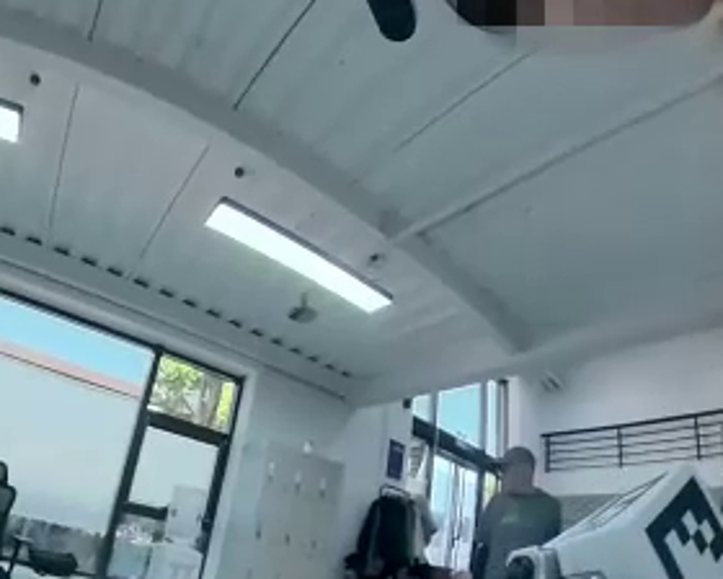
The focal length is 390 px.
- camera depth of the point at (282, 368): 3.83 m
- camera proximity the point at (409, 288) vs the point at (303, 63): The point at (303, 63)
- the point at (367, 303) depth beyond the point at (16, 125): 1.25 m
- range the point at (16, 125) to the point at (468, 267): 2.69 m
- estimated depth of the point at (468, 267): 2.82 m
